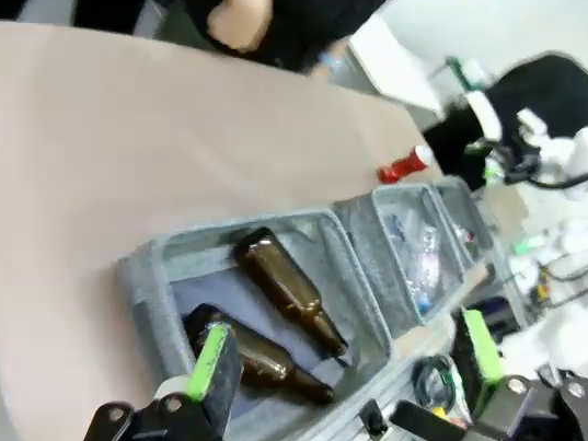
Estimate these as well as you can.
nearest pick (the point at (454, 246), the table at (90, 149)): table at (90, 149)
Euclidean the point at (521, 317)–the table at (90, 149) (inches): 78.9
depth offset the point at (128, 51) relative to the point at (69, 119) (inches): 4.4
nearest to cam (the point at (500, 11)|the point at (521, 317)): point at (521, 317)
more distant of the point at (576, 281) / the point at (11, 259): point at (576, 281)
distance from the point at (500, 11) to the point at (454, 246) (inches): 89.7
